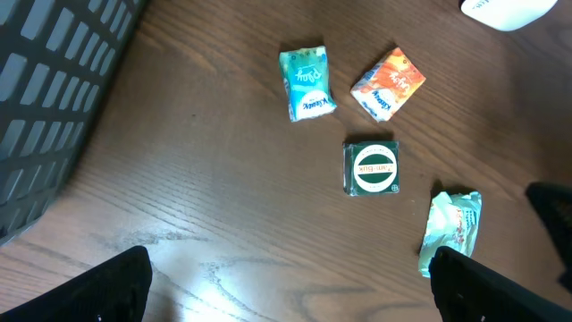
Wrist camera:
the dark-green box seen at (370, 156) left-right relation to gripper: right
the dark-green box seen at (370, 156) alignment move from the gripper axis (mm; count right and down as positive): [96, 73]
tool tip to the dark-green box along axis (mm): 238
